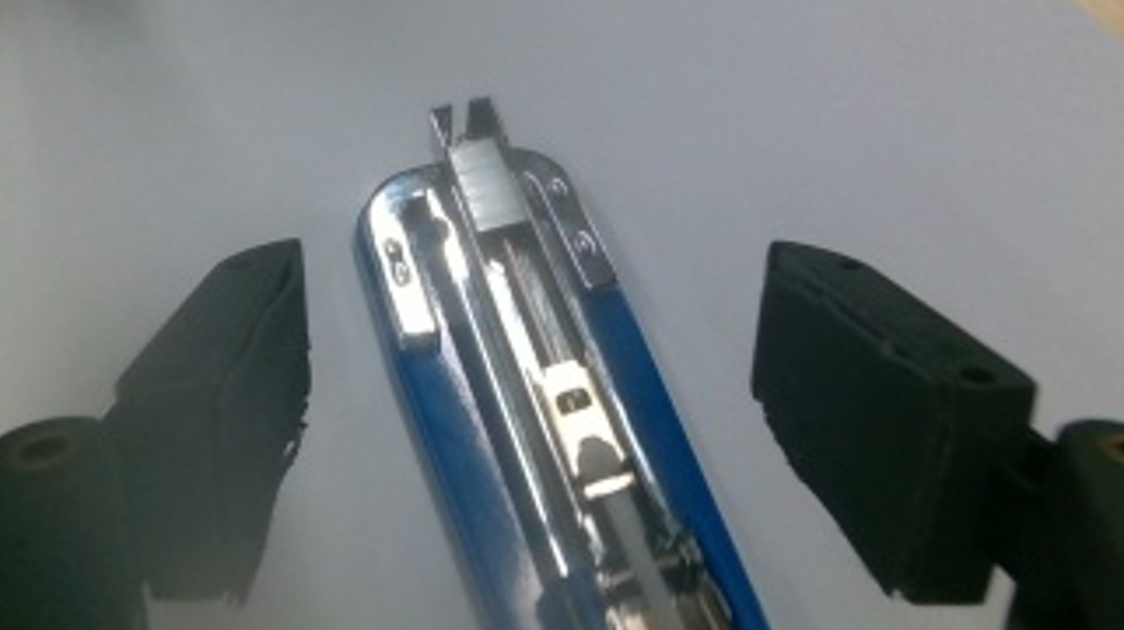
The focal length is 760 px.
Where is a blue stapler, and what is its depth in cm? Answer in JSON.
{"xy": [607, 575], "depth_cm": 12.4}
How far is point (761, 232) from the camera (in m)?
0.203
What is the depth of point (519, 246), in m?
0.160
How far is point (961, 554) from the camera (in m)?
0.070
